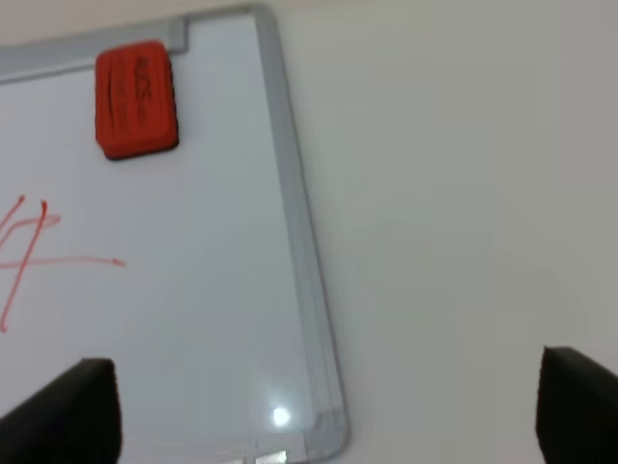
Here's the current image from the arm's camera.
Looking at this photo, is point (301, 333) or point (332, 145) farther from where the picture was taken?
point (332, 145)
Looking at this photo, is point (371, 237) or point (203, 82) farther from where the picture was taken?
point (203, 82)
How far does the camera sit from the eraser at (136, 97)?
around 44.6 centimetres
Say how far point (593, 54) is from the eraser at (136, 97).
around 34.7 centimetres
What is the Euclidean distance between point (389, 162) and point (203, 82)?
around 16.6 centimetres
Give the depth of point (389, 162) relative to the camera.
around 41.7 centimetres
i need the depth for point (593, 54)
around 45.0 centimetres
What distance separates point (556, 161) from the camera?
around 40.5 centimetres
